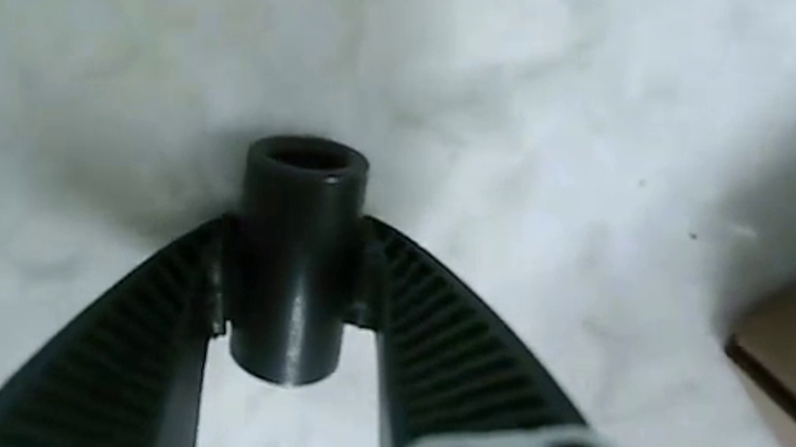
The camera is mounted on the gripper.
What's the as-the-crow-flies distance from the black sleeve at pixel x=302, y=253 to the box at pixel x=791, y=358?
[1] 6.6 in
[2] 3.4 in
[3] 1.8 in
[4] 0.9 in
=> 2
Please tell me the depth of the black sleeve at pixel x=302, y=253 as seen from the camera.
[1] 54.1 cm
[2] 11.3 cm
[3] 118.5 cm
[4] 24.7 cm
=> 2
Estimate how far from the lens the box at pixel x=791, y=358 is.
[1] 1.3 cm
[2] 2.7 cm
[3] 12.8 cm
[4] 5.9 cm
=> 3
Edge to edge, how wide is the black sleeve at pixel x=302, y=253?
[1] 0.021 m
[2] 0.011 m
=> 1
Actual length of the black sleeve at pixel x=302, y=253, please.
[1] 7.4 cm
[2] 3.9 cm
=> 2
